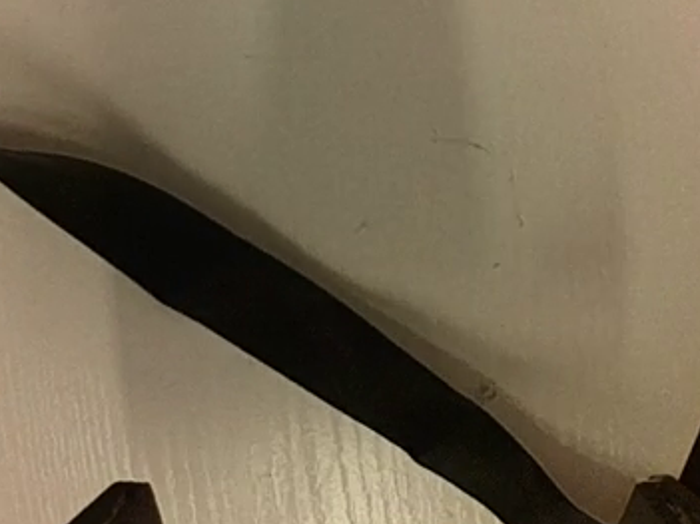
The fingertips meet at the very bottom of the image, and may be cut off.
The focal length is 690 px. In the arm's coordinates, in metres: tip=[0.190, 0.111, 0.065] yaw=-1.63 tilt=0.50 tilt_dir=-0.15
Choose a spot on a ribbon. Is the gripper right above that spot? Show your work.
Ribbon: at (288, 325)
Where the gripper would land: (385, 391)
Gap right in the image ≈ -0.023 m
Gap up in the image ≈ 0.017 m
Image right, in the arm's axes = (cos(yaw), sin(yaw)) = (cos(-1.63), sin(-1.63)) = (-0.059, -0.998)
Image up, in the arm's axes = (-sin(yaw), cos(yaw)) = (0.998, -0.059)
Move = gap right · image right + gap up · image up = -0.023 · (-0.059, -0.998) + 0.017 · (0.998, -0.059) = (0.018, 0.022) m
Target = tip + move = (0.190, 0.111) + (0.018, 0.022) = (0.208, 0.133) m
Distance to move = √(0.018² + 0.022²) = 0.028 m
Lined up (within 0.02 m)? 0.028 ≥ 0.02, so no
